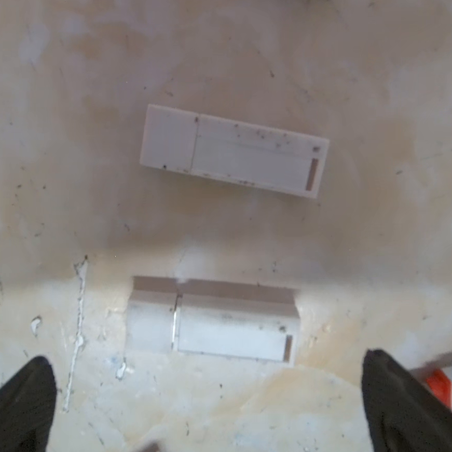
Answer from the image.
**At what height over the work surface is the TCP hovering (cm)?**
3.0

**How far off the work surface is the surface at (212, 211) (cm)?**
0.0

